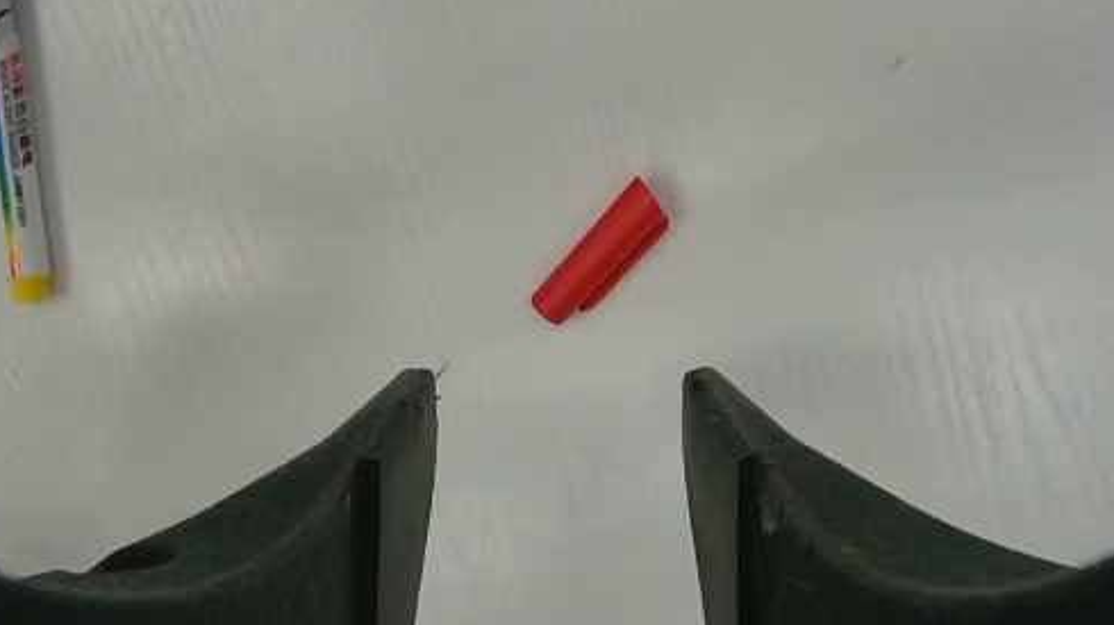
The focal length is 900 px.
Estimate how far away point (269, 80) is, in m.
0.23
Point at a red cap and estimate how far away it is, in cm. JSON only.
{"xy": [633, 223], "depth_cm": 21.5}
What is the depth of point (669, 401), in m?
0.23
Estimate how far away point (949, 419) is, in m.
0.22
